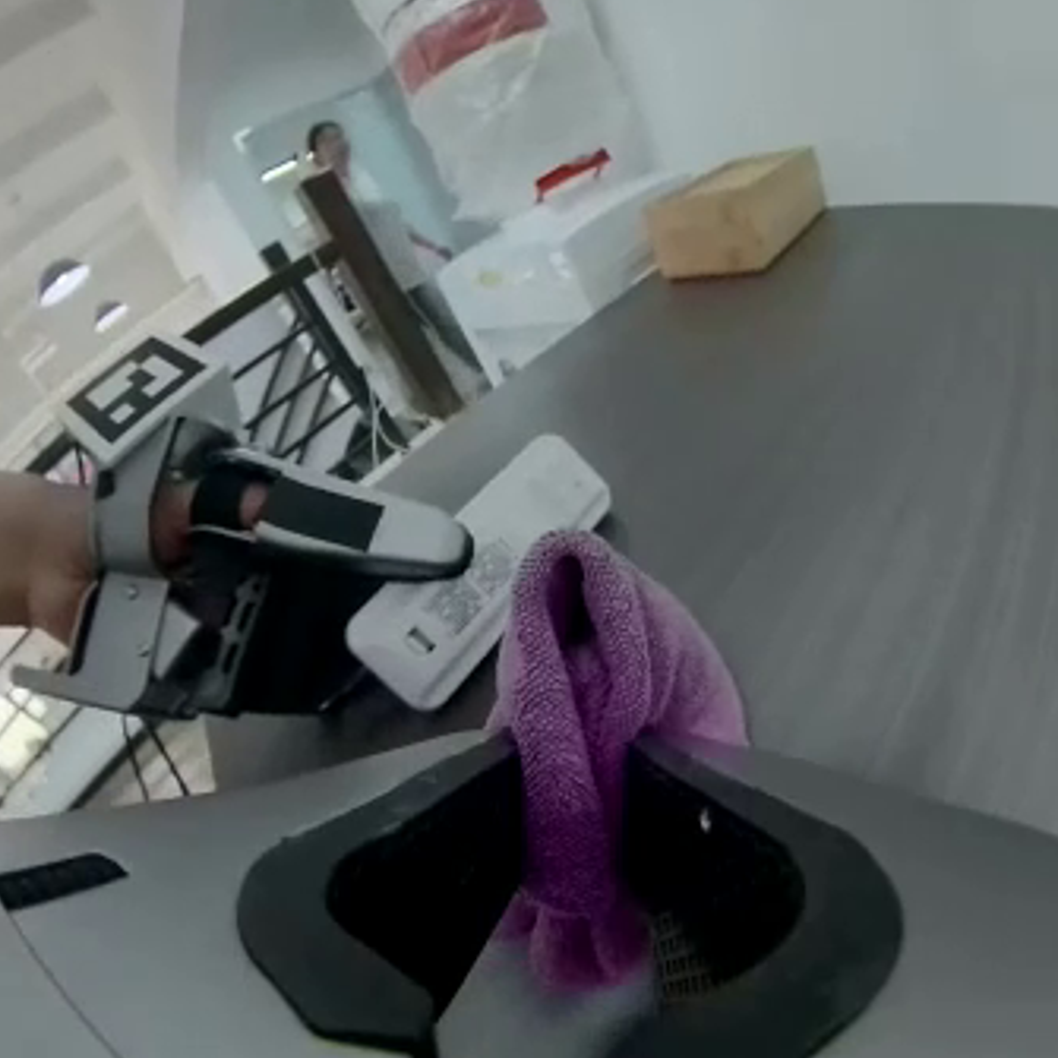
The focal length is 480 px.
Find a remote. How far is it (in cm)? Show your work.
Pixel: (481, 570)
Endpoints: (381, 680), (589, 467)
Size in the image = sqrt((589 - 381)**2 + (680 - 467)**2) = 298 px
True size ~ 12.4 cm
Depth = focal length * true size / size in the image = 480 * 12.4 / 298 = 20.0 cm
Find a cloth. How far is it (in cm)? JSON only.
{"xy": [589, 702], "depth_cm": 9.7}
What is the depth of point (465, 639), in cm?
17.5
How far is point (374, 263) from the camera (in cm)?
176.3
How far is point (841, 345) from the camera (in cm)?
27.6
